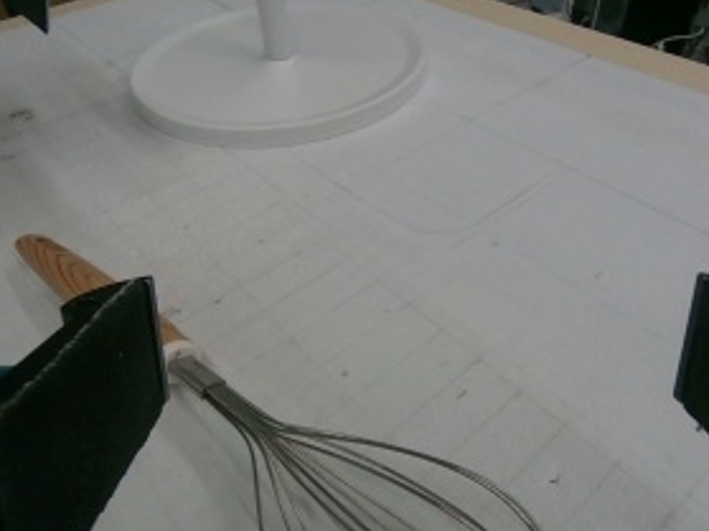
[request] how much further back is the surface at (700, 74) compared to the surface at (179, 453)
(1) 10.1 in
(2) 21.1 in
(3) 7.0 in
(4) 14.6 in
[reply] 3
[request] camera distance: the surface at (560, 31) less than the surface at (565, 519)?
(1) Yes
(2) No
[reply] 2
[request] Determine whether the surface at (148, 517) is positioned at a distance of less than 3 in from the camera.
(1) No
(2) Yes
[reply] 1
